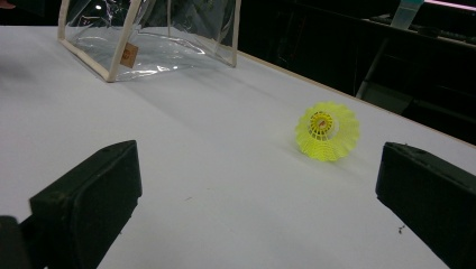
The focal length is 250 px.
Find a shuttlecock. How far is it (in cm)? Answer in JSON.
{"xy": [328, 132], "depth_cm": 27.0}
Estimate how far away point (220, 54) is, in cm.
50.7
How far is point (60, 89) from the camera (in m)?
0.30
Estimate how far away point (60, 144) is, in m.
0.22
